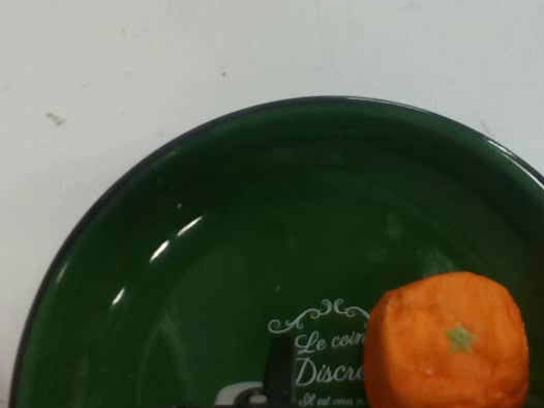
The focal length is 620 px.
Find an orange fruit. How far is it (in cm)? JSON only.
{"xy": [447, 357], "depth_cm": 21.3}
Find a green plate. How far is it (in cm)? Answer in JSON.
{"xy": [207, 302], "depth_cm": 26.3}
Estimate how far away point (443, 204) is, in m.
0.264
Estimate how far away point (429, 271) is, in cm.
26.0
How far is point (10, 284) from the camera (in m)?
0.277
